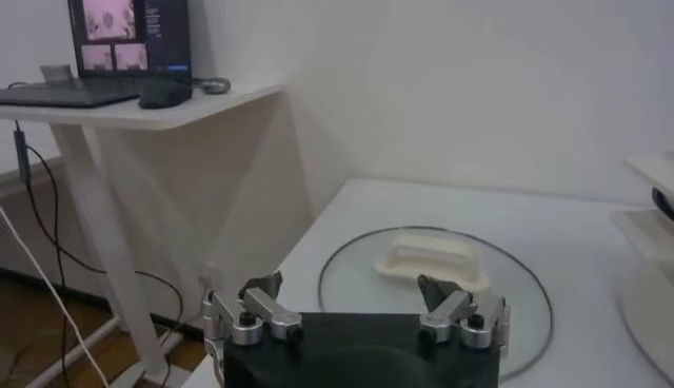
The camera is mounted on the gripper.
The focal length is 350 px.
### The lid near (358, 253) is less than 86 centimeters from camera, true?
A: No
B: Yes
B: Yes

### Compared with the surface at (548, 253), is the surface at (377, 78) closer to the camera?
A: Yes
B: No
B: No

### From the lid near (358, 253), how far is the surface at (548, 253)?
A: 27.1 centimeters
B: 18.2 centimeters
A: 27.1 centimeters

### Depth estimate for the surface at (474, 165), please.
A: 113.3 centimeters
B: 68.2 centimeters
B: 68.2 centimeters

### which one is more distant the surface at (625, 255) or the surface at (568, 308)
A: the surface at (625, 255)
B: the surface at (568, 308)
A: the surface at (625, 255)

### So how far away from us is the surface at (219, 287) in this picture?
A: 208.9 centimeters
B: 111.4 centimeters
B: 111.4 centimeters

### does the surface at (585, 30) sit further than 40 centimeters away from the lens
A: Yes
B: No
A: Yes

